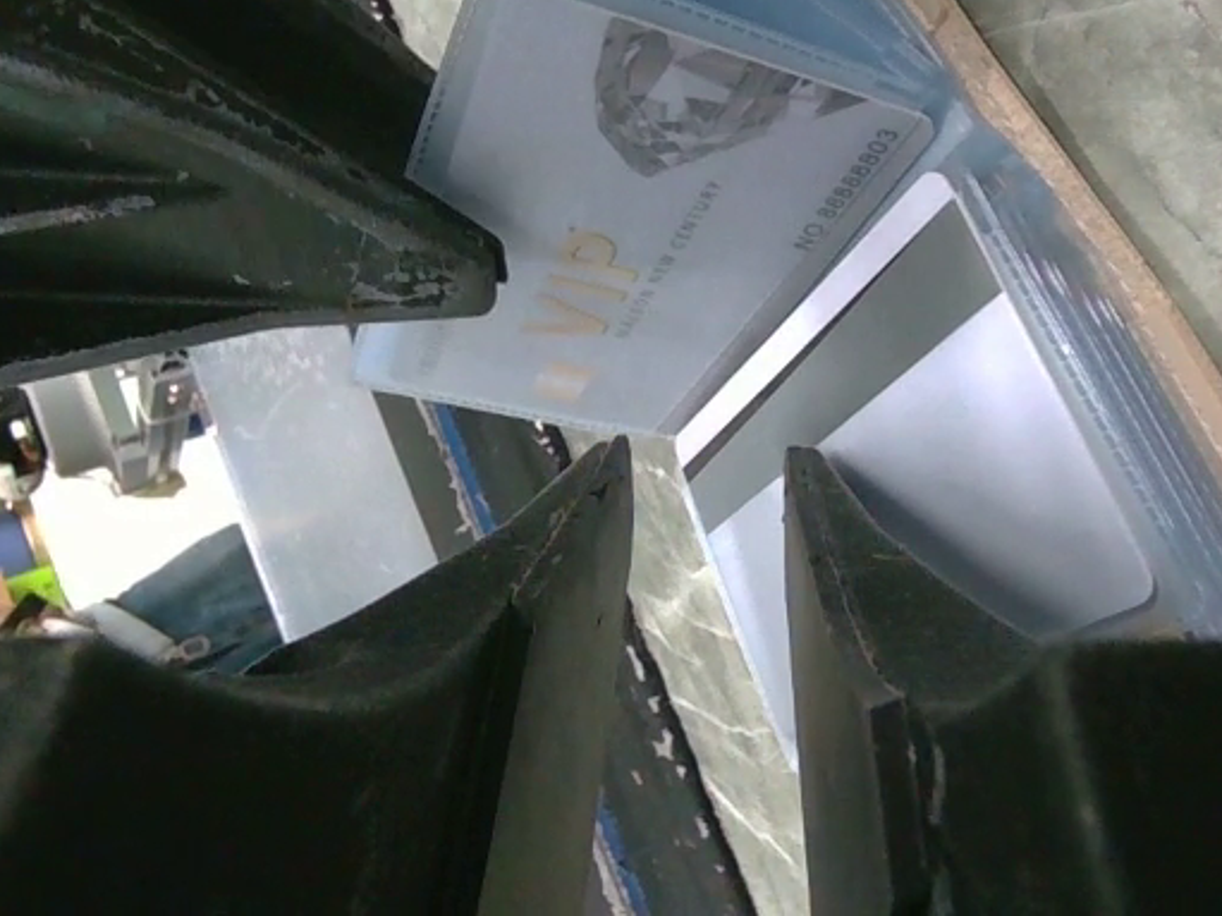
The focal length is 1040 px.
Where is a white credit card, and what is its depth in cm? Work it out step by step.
Position in the image: (670, 173)
Endpoints: (411, 171), (799, 298)
Size in the image = sqrt((799 - 411)^2 + (298 - 171)^2) = 408 px
Physical size ≈ 5.5 cm
Distance from the camera = focal length * physical size / size in the image = 1040 * 5.5 / 408 = 14.0 cm
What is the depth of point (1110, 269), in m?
0.119
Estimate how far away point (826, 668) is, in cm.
7.7
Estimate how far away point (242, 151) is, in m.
0.111
